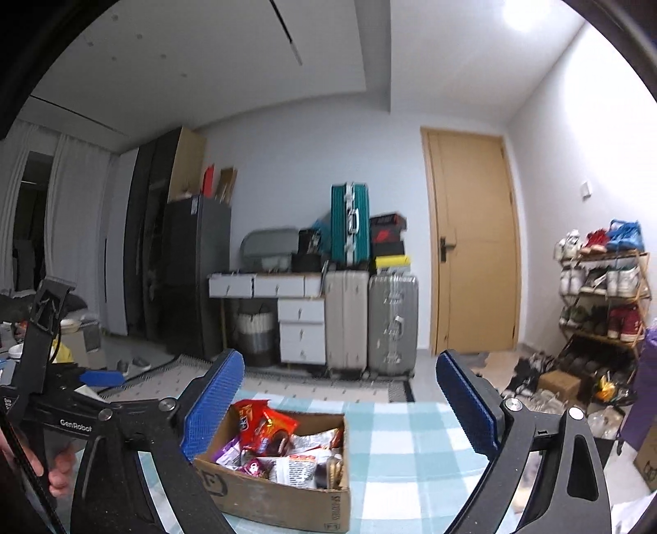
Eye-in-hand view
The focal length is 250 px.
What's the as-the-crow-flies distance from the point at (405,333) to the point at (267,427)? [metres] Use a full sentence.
The 3D distance between the point at (405,333) and the point at (267,427) comes to 1.72 metres.
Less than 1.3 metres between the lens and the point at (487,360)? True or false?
False.
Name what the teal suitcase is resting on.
A large silver-grey suitcase
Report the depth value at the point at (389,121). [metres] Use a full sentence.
The point at (389,121) sits 2.36 metres from the camera.
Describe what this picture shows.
A gripper with blue-padded jaws is held over a table with a checked cloth and a cardboard box of snack-like packets, while suitcases, a white desk with drawers, a closed wooden door and a rack of shoes stand behind it.
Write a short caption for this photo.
A two-jawed gripper reaches toward an open cardboard box of packets in a lived-in room.
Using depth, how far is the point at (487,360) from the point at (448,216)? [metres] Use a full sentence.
The estimated distance from the point at (448,216) to the point at (487,360) is 1.51 metres.
